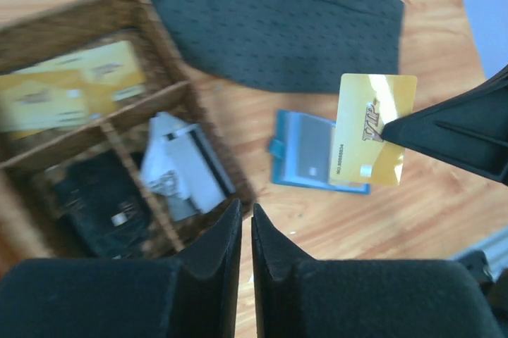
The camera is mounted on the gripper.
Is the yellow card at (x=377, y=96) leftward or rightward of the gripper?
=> right
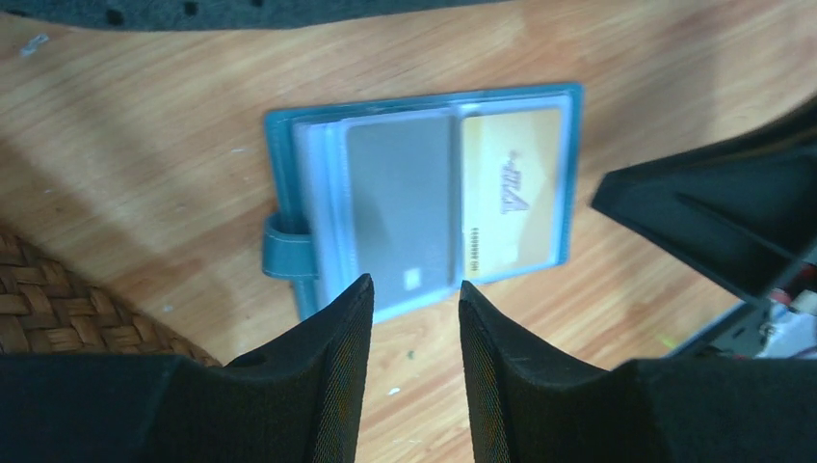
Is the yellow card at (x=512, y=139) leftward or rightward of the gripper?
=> right
